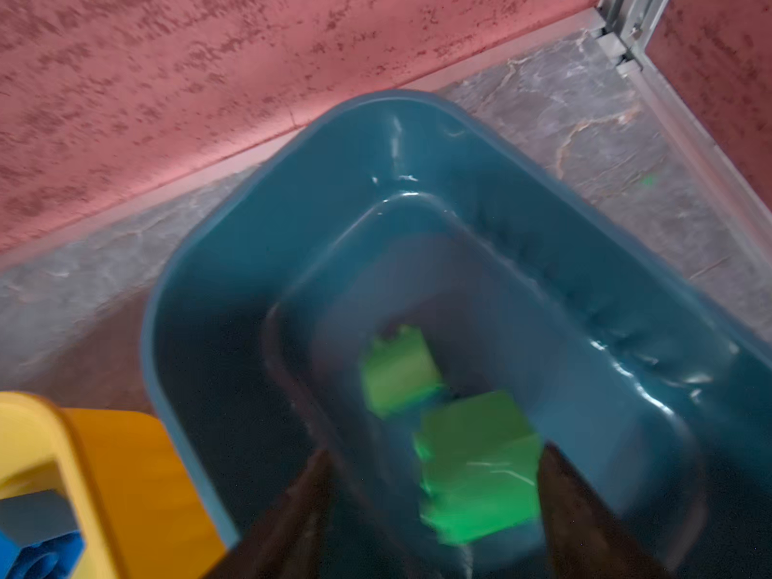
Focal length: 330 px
For the gripper to line itself up with the teal container at (398,220), does it need to move left or right?
Left.

hey, quick one: which side does the yellow container at (96,455) need to scoot toward to be centred horizontally in the picture?
Right.

In terms of distance from the camera, is the yellow container at (96,455) closer or farther than the teal container at (398,220)?
Closer.

Hey, in this wrist-cam shot, is the yellow container at (96,455) down or up from the teal container at (398,220)?
Down.

